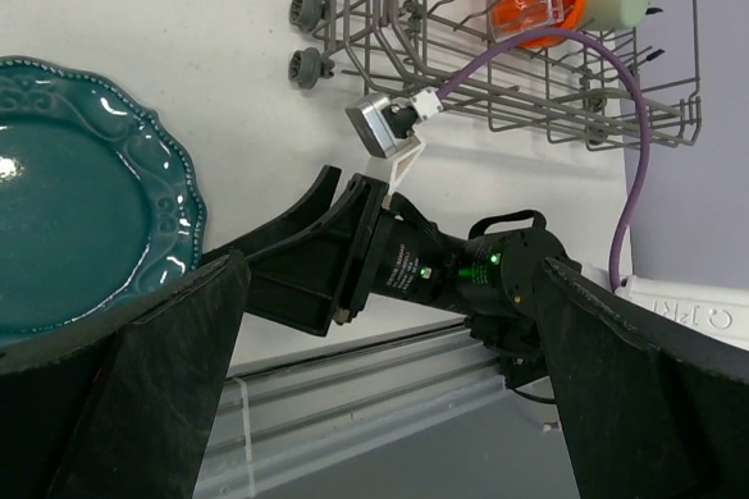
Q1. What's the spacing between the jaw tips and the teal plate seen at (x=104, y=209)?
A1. About 11.0 in straight-line.

